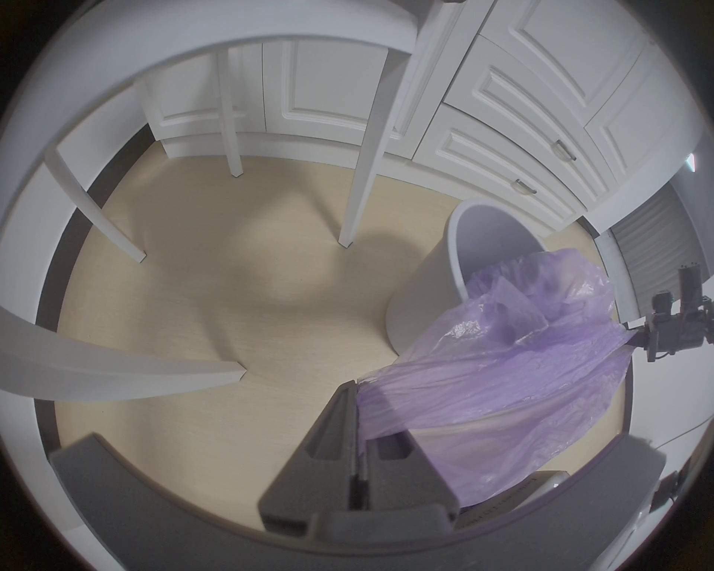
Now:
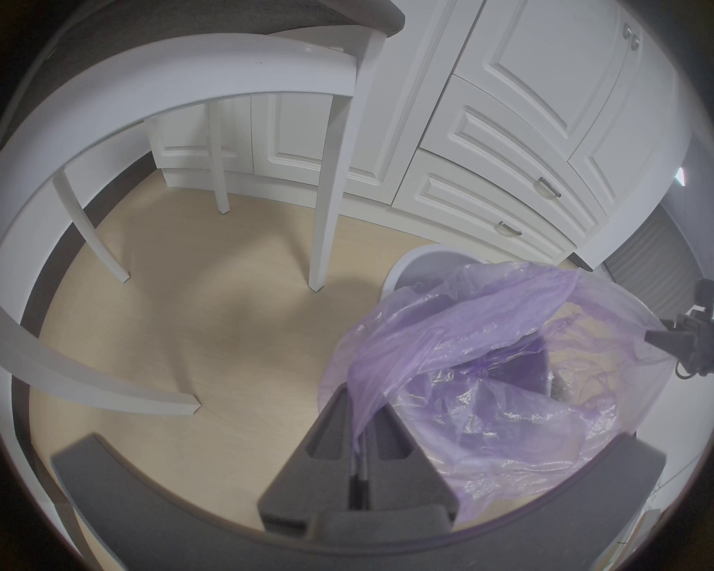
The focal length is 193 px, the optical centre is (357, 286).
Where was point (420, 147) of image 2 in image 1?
[443, 102]
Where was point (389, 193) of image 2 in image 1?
[410, 147]
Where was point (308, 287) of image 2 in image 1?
[338, 244]
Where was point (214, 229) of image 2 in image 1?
[230, 193]
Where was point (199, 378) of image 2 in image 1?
[241, 344]
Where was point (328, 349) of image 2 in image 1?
[365, 301]
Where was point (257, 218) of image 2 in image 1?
[274, 177]
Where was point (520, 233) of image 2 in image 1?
[535, 192]
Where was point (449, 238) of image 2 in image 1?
[467, 193]
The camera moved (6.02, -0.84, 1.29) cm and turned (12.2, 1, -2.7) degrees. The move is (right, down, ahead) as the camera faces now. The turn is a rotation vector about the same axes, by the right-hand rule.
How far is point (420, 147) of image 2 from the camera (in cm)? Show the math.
Same point in image 1: (443, 102)
Lens distortion: too large to triangulate
Estimated depth ≈ 37.5 cm
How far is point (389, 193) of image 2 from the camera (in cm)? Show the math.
Same point in image 1: (410, 147)
Lens distortion: too large to triangulate
Estimated depth ≈ 48.6 cm
